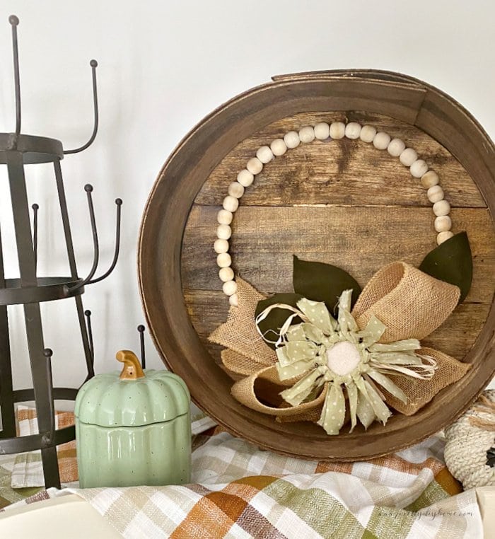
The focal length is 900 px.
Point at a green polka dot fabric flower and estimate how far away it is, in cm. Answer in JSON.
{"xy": [342, 362], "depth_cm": 103.0}
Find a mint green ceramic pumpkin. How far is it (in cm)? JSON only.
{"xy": [133, 428], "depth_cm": 92.7}
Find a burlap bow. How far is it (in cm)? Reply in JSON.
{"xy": [375, 305], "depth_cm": 102.9}
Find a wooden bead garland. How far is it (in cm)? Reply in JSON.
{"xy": [307, 138], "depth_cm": 107.7}
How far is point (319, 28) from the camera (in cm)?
114.5
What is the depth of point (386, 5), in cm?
113.6
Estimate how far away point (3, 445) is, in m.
0.949
